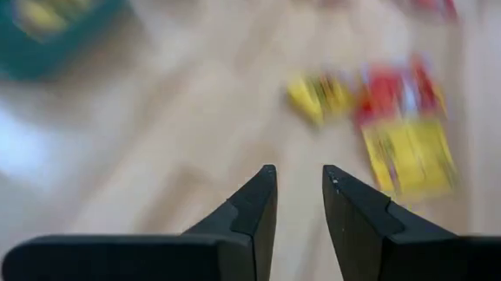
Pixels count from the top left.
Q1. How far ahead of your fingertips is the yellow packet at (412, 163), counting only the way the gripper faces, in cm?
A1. It's 13.1 cm.

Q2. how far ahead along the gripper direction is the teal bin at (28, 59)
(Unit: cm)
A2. The teal bin at (28, 59) is 18.2 cm ahead.

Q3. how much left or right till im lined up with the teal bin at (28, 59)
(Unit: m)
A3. Estimate: 0.253 m left.

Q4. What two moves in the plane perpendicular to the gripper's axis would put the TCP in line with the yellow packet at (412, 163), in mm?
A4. The gripper should go 114 mm right and 62 mm down.

